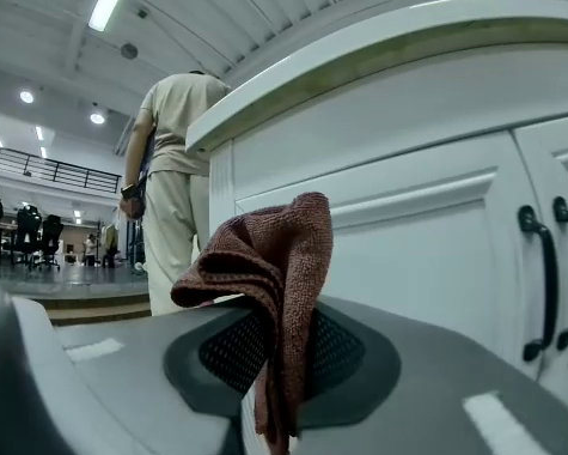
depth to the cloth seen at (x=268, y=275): 7 cm.
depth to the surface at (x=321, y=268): 7 cm.
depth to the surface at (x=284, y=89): 16 cm.
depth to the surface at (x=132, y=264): 303 cm.
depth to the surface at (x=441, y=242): 11 cm.
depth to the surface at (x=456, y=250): 11 cm.
